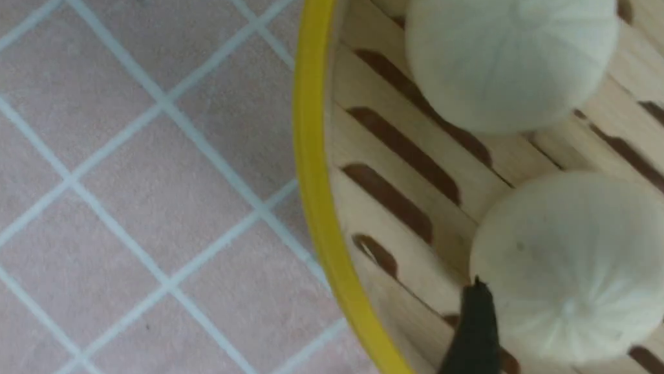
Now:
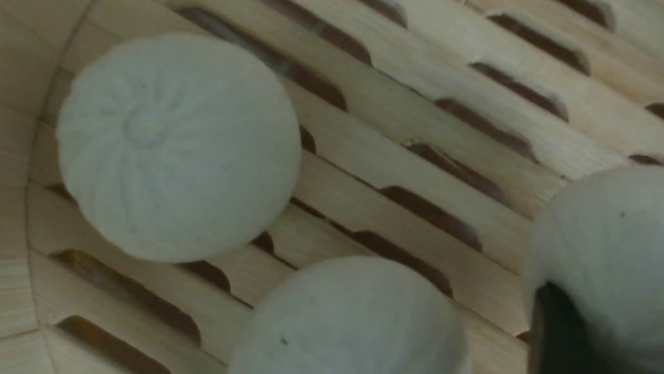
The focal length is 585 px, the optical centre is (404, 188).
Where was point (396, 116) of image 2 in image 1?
out of view
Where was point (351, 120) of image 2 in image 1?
[634, 34]
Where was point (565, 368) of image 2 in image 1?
on the gripper
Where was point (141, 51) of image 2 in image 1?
out of view
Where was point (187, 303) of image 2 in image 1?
[457, 166]
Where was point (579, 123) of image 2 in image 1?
out of view
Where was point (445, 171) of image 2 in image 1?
out of view
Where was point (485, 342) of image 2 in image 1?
out of view
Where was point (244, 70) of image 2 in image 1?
out of view
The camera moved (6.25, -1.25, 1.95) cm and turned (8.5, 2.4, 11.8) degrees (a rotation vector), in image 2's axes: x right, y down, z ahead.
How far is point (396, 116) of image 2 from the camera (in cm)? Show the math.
Match in image 1: out of view, so can't triangulate
Estimated depth ≈ 15.4 cm
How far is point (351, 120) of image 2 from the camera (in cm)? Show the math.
Match in image 1: (634, 34)
Lens distortion: small
Without the rotation = (634, 34) rotated by (-8.5, -2.4, -11.8) degrees = (574, 86)
Disparity in x = 574 - 351 = 223 px
Pixels from centre = 574 - 404 = 170 px
Depth = (focal length · move right - pixels from centre · move ahead) / disparity = (585 · 6.25 - 170 · 1.95) / 223 = (3656.25 - 331.5) / 223 = 3324.75 / 223 = 14.9 cm
